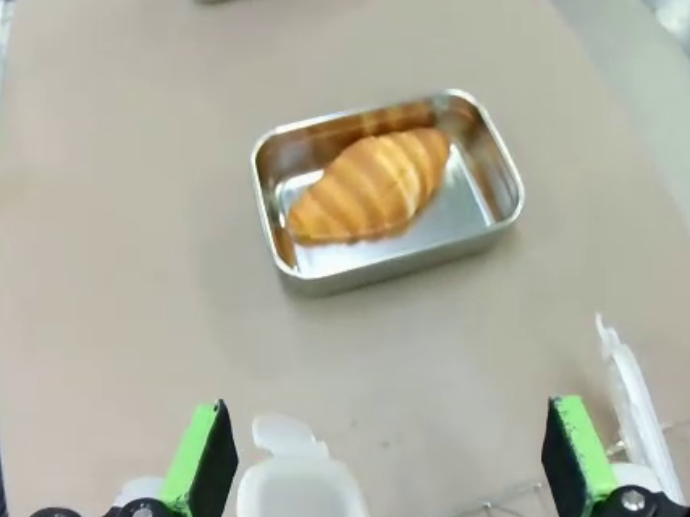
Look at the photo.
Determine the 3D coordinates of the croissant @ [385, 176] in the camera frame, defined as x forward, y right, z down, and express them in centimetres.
(42.8, 2.7, -4.1)
